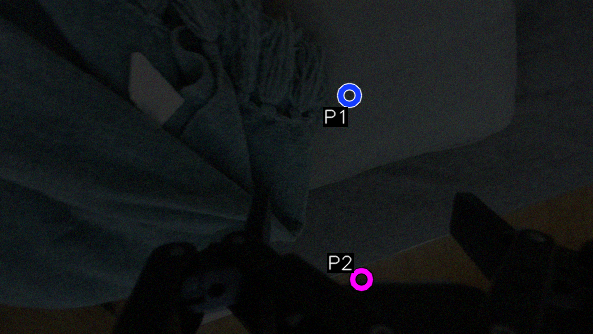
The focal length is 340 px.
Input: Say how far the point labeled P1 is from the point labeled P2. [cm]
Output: 100 centimetres
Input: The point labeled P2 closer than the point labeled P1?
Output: No
